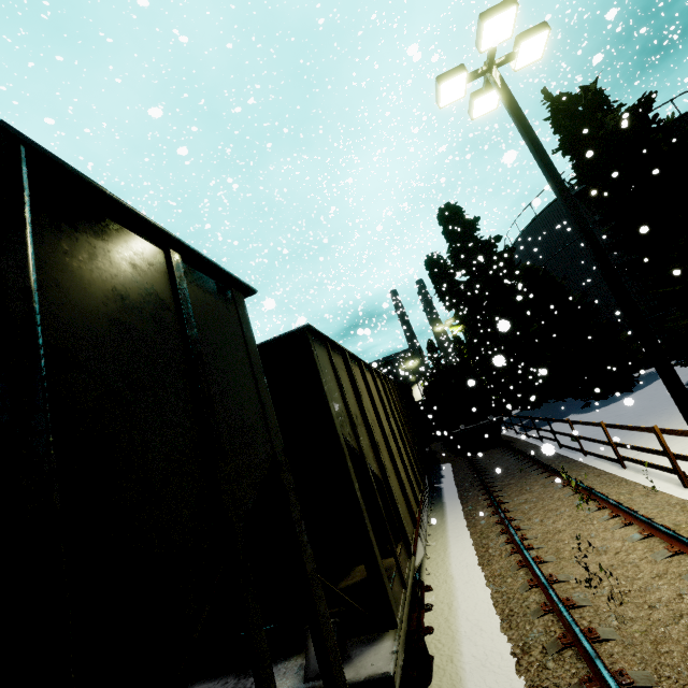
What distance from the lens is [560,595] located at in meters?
5.06

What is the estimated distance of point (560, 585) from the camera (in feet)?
17.3

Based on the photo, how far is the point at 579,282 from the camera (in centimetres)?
2247

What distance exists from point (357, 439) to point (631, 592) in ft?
14.4

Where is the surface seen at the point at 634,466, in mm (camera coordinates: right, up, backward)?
(8050, -3378, -9523)

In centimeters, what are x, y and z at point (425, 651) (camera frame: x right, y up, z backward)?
(94, -356, -397)

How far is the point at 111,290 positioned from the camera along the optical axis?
1.33m

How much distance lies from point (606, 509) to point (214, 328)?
29.6 ft

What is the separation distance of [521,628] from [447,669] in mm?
1230

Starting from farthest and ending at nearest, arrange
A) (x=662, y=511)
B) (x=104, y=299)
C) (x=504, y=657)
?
(x=662, y=511) > (x=504, y=657) > (x=104, y=299)

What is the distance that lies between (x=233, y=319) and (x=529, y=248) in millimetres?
28658

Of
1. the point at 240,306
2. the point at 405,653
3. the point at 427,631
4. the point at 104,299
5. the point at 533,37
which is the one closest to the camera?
the point at 104,299

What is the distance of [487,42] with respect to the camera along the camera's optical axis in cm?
710

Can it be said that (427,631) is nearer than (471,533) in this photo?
Yes

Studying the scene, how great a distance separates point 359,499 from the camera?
10.7 ft

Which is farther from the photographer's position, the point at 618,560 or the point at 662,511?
the point at 662,511

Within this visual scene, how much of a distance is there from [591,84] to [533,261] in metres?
13.6

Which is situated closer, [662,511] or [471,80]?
[662,511]

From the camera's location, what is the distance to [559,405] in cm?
2352

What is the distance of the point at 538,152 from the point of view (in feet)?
23.2

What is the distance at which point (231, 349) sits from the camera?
205 cm

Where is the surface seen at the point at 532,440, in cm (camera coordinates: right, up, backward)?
(1021, -521, -1862)

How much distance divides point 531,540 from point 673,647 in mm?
3515
